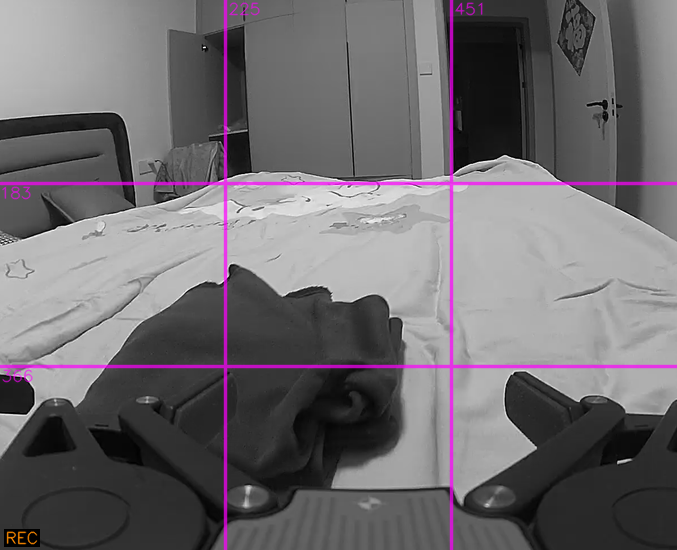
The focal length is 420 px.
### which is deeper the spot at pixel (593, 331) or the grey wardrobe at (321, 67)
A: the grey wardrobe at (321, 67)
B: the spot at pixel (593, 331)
A

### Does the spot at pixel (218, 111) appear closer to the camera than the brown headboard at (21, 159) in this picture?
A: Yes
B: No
B

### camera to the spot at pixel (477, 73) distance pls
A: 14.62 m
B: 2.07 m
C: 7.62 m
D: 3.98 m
D

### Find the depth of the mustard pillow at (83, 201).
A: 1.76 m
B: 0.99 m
A

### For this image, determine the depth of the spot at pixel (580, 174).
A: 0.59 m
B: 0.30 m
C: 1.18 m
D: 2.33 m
D

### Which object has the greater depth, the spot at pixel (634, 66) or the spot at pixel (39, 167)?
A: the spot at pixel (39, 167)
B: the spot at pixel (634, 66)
B

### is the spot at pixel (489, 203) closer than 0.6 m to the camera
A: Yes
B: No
B

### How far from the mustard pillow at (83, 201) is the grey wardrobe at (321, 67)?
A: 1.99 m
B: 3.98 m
A

